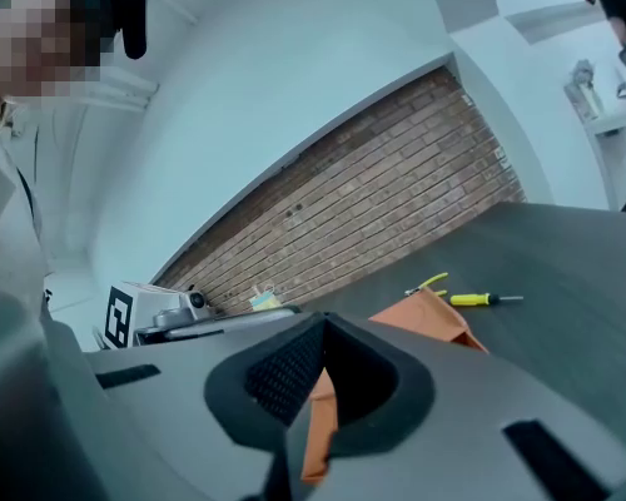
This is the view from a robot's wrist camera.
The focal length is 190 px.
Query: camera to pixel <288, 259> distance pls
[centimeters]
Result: I'd say 110.2 centimeters.
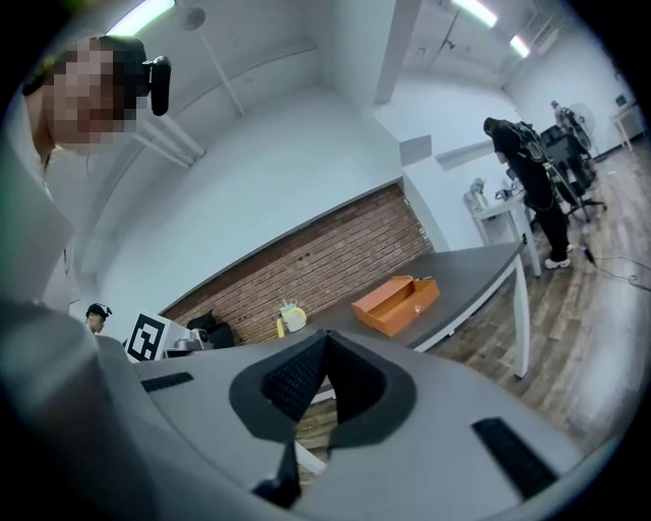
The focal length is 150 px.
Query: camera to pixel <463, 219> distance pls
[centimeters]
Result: I'd say 109.2 centimeters.
